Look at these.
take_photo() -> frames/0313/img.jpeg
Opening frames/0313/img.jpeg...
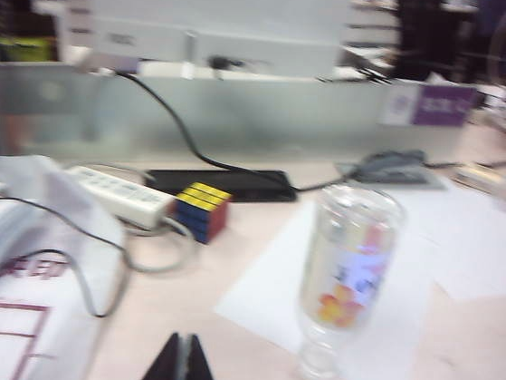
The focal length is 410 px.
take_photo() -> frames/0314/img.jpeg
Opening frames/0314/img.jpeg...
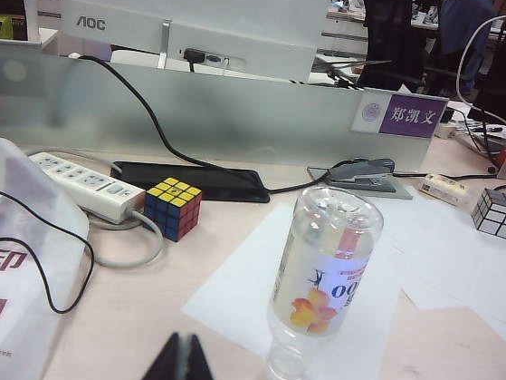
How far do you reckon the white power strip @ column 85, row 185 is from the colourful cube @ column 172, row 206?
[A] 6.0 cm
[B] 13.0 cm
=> [B]
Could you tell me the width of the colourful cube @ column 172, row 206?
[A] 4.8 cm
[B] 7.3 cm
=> [B]
